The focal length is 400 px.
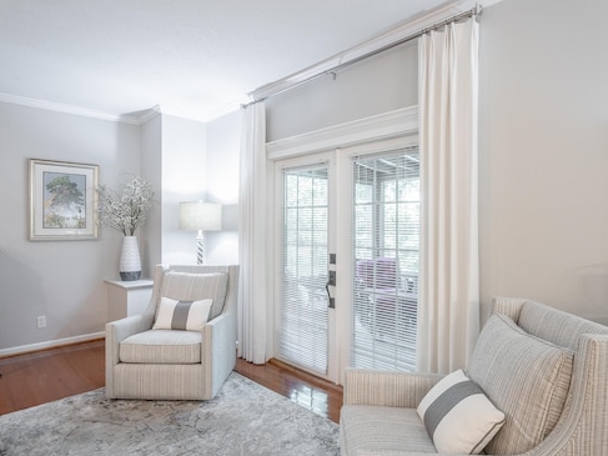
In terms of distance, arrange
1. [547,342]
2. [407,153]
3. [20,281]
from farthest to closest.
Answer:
1. [20,281]
2. [407,153]
3. [547,342]

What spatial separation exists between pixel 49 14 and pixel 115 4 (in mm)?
469

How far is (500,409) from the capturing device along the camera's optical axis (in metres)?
1.43

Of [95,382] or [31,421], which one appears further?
[95,382]

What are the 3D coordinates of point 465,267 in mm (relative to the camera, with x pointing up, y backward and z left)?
(-230, -2303, -930)

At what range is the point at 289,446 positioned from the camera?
7.77 ft

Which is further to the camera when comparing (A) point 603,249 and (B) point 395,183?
(B) point 395,183

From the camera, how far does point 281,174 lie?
383 cm

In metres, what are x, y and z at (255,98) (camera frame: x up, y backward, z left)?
(1.24, -3.85, 0.46)

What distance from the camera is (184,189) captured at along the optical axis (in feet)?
15.0

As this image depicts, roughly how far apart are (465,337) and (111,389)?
2.45 metres

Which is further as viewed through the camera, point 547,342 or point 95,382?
point 95,382

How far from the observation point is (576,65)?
1.98 metres

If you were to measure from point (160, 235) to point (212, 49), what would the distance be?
2.24 metres

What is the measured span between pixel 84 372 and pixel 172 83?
269 centimetres

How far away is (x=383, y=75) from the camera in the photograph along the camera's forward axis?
2.85 metres

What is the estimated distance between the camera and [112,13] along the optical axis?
2.49 metres

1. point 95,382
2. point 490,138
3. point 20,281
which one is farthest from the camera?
point 20,281

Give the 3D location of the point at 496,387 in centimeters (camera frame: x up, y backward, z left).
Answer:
(-60, -150, -72)

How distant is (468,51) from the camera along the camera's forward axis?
2.29 meters

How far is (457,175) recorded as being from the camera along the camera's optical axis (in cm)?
233

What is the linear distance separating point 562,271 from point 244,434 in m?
2.04

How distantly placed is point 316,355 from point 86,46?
9.82ft
